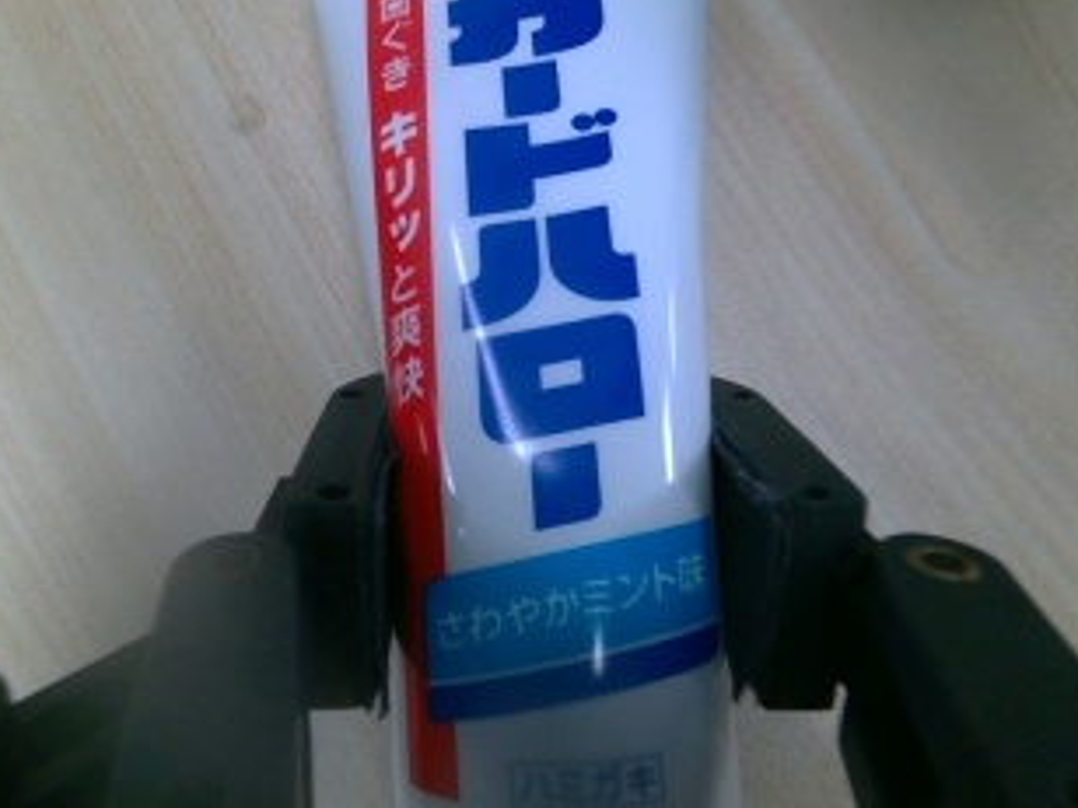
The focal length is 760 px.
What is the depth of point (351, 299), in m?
0.117
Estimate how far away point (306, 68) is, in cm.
11.9
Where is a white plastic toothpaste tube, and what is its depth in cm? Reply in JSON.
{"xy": [516, 71], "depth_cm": 8.5}
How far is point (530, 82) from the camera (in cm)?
8.5
